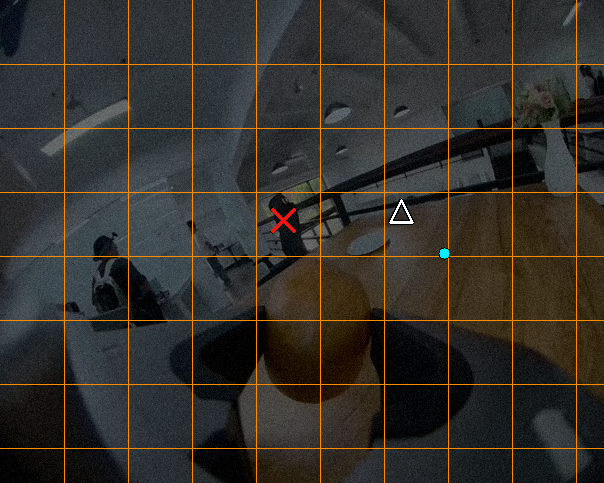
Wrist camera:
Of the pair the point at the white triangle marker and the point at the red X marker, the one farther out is the point at the red X marker.
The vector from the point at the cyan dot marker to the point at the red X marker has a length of 1.48 metres.
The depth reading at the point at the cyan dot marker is 0.33 metres.
